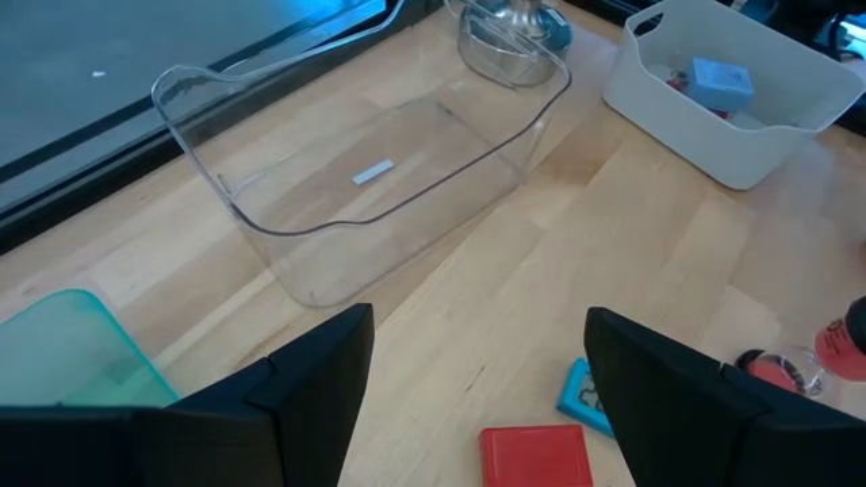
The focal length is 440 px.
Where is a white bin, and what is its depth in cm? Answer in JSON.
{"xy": [738, 148], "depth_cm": 38.8}
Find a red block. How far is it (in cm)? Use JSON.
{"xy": [533, 455], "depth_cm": 25.6}
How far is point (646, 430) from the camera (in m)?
0.080
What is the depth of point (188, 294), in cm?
31.1
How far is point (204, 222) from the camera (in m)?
0.346
